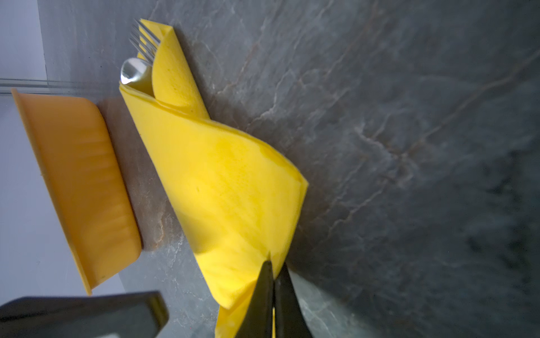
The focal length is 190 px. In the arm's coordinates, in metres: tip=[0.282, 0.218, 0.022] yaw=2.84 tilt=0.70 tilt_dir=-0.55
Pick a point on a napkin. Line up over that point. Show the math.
Napkin: pixel (235, 188)
Where the gripper would land: (281, 259)
Offset right in the image ≈ -0.021 m
Offset up in the image ≈ 0.037 m
Image right, in the arm's axes = (cos(yaw), sin(yaw)) = (cos(2.84), sin(2.84)) = (-0.955, 0.297)
Image up, in the arm's axes = (-sin(yaw), cos(yaw)) = (-0.297, -0.955)
Move = offset right × image right + offset up × image up = -0.021 × (-0.955, 0.297) + 0.037 × (-0.297, -0.955) = (0.009, -0.042) m
Target = tip + move = (0.282, 0.218) + (0.009, -0.042) = (0.291, 0.176) m
Length of the move = √(0.009² + (-0.042)²) = 0.043 m
Lined up before the move (within 0.02 m)? 0.043 ≥ 0.02, so no
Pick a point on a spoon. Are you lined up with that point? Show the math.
Spoon: pixel (135, 72)
Where the gripper would land: (281, 259)
Offset right in the image ≈ -0.111 m
Offset up in the image ≈ 0.092 m
Image right, in the arm's axes = (cos(yaw), sin(yaw)) = (cos(2.84), sin(2.84)) = (-0.955, 0.297)
Image up, in the arm's axes = (-sin(yaw), cos(yaw)) = (-0.297, -0.955)
Move = offset right × image right + offset up × image up = -0.111 × (-0.955, 0.297) + 0.092 × (-0.297, -0.955) = (0.079, -0.121) m
Target = tip + move = (0.282, 0.218) + (0.079, -0.121) = (0.361, 0.097) m
Length of the move = √(0.079² + (-0.121)²) = 0.145 m
Lined up (within 0.02 m)? 0.145 ≥ 0.02, so no
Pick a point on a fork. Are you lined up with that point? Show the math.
Fork: pixel (147, 47)
Where the gripper would land: (281, 259)
Offset right in the image ≈ -0.118 m
Offset up in the image ≈ 0.109 m
Image right, in the arm's axes = (cos(yaw), sin(yaw)) = (cos(2.84), sin(2.84)) = (-0.955, 0.297)
Image up, in the arm's axes = (-sin(yaw), cos(yaw)) = (-0.297, -0.955)
Move = offset right × image right + offset up × image up = -0.118 × (-0.955, 0.297) + 0.109 × (-0.297, -0.955) = (0.080, -0.139) m
Target = tip + move = (0.282, 0.218) + (0.080, -0.139) = (0.362, 0.079) m
Length of the move = √(0.080² + (-0.139)²) = 0.160 m
Lined up (within 0.02 m)? 0.160 ≥ 0.02, so no
